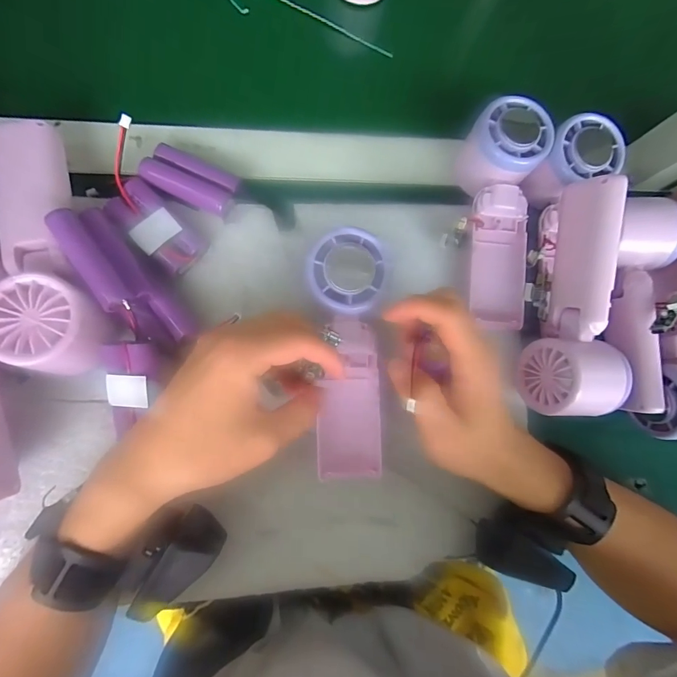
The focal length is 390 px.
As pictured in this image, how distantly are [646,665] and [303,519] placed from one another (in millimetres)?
250

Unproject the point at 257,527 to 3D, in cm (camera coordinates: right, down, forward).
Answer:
(-5.6, 13.1, 27.0)

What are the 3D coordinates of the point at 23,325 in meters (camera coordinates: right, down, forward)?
(-0.177, -0.007, 0.218)

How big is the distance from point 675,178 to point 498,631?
0.424 metres

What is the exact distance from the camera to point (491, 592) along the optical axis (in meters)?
0.361

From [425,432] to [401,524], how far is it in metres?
0.099

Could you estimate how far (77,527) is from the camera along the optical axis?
0.195m

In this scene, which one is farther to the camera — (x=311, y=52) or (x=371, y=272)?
(x=311, y=52)

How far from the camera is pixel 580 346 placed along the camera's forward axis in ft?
0.919

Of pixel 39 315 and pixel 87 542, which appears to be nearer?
pixel 87 542

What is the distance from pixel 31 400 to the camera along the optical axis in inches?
10.25

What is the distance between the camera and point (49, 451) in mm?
260

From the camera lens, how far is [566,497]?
0.247m

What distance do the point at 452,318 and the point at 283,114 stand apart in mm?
520

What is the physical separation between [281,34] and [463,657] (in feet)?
2.347

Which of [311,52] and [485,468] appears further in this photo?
[311,52]

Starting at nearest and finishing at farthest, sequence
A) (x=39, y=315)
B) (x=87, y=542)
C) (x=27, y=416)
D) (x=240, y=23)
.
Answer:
(x=87, y=542)
(x=39, y=315)
(x=27, y=416)
(x=240, y=23)

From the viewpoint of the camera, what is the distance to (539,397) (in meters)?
0.282

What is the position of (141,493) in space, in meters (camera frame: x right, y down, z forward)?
(-0.099, 0.077, 0.195)

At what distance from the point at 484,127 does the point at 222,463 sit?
0.285 metres

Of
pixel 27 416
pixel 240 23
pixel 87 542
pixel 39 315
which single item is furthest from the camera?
pixel 240 23

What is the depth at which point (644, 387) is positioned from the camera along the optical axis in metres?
0.292

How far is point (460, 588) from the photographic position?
373mm
